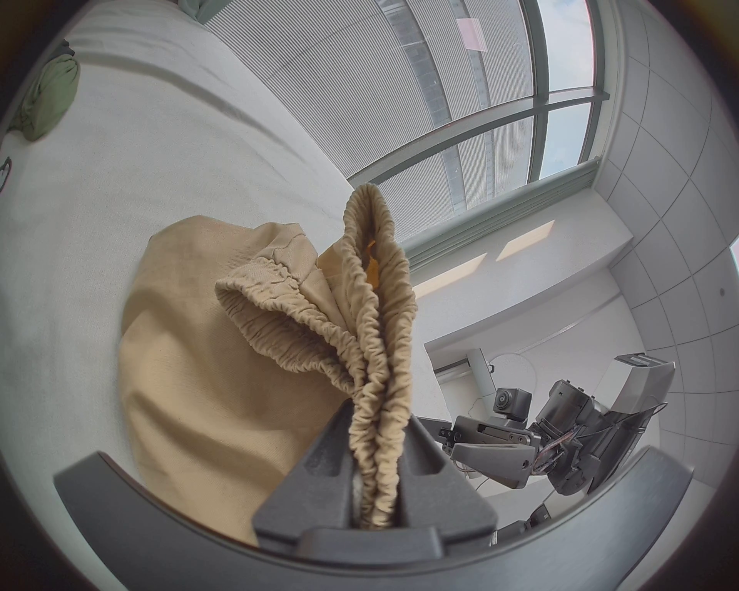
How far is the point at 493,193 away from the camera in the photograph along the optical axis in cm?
154.3

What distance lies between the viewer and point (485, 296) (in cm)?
178.1

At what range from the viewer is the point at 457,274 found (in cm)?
195.9

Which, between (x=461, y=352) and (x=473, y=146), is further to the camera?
(x=461, y=352)

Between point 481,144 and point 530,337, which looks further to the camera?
point 530,337

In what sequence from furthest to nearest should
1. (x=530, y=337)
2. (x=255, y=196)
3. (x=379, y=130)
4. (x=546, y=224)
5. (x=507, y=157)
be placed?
(x=530, y=337), (x=546, y=224), (x=507, y=157), (x=379, y=130), (x=255, y=196)

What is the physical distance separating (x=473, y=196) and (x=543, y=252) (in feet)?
3.113

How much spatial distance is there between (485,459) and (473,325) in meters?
1.993

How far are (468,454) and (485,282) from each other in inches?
80.38

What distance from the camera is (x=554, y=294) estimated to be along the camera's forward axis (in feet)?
5.965

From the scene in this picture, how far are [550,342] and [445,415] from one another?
2.111 m

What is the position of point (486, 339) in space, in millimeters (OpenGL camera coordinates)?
(1413, -520, -2169)

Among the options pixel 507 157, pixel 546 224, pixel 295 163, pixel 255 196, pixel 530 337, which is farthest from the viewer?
pixel 530 337

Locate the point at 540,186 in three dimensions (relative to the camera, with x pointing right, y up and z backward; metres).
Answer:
(1.633, 1.042, -1.380)

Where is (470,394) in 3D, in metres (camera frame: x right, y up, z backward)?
(1.233, -1.195, -2.119)

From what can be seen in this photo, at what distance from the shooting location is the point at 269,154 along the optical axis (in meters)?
0.368

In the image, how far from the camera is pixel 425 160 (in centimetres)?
116.3

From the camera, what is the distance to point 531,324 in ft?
6.613

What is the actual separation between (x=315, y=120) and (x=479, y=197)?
1.482m

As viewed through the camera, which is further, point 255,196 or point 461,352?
point 461,352

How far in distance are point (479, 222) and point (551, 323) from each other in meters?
1.607

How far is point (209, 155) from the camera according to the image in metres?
0.208

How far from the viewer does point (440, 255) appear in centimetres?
196.6
